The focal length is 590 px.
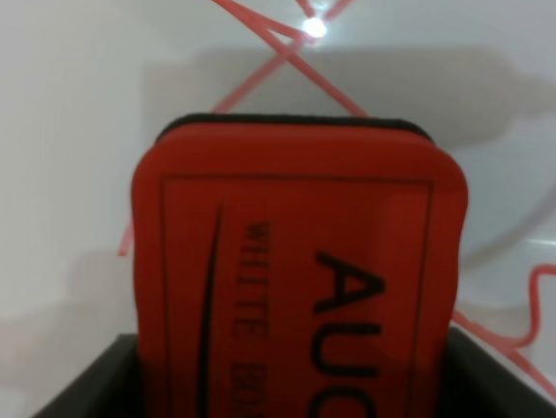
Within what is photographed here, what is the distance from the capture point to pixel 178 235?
0.331 ft

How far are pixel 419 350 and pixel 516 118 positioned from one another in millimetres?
100

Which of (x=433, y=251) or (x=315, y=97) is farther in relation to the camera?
(x=315, y=97)

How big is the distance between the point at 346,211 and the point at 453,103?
91mm

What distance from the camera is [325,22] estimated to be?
0.17m

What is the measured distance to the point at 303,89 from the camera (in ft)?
0.57

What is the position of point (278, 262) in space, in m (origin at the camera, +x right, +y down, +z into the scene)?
(0.000, 0.009, 0.102)

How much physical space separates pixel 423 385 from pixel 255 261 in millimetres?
38

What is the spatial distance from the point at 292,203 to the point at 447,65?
95mm

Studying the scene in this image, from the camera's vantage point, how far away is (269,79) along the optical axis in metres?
0.17

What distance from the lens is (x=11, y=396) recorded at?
199 millimetres

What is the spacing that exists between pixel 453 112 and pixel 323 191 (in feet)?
0.30

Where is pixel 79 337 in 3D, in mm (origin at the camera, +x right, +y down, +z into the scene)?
(-64, 41, 191)

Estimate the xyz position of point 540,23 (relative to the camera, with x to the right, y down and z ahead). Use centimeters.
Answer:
(7.4, -5.3, 17.0)

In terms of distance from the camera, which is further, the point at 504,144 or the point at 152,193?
the point at 504,144

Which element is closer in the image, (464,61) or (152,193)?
(152,193)

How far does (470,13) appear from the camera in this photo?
169mm

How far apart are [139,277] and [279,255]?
0.081 ft

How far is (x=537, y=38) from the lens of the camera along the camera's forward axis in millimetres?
171

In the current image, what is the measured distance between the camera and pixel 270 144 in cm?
9.9

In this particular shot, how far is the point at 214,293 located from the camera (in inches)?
4.05
